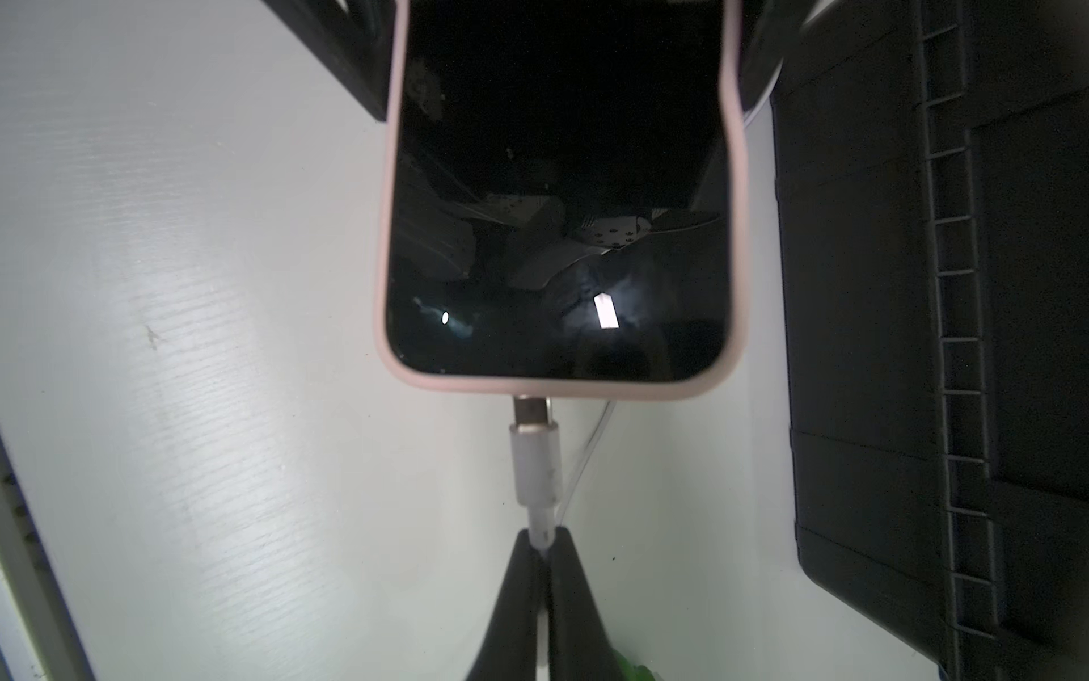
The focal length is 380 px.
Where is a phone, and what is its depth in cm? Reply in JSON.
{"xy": [565, 280], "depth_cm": 7.8}
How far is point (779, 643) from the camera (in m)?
0.307
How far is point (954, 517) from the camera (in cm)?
20.5
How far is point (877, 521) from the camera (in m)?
0.248
